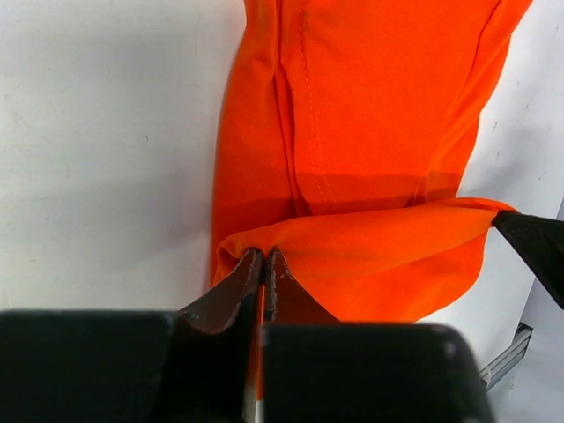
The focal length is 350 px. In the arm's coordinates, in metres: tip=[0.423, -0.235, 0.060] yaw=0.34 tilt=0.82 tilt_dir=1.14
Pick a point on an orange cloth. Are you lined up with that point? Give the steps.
Orange cloth: at (355, 99)
Going straight down, the gripper lands at: (236, 235)
Error right in the image ≈ 0.082 m
Error up in the image ≈ 0.063 m
Image right, in the arm's axes = (cos(yaw), sin(yaw)) = (cos(0.34), sin(0.34)) = (0.943, 0.333)
Image up, in the arm's axes = (-sin(yaw), cos(yaw)) = (-0.333, 0.943)
Move = error right · image right + error up · image up = 0.082 · (0.943, 0.333) + 0.063 · (-0.333, 0.943) = (0.056, 0.087) m
Goal = tip + move = (0.423, -0.235) + (0.056, 0.087) = (0.479, -0.148) m
Distance to move = √(0.056² + 0.087²) = 0.103 m
Lined up (within 0.02 m)? 0.103 ≥ 0.02, so no
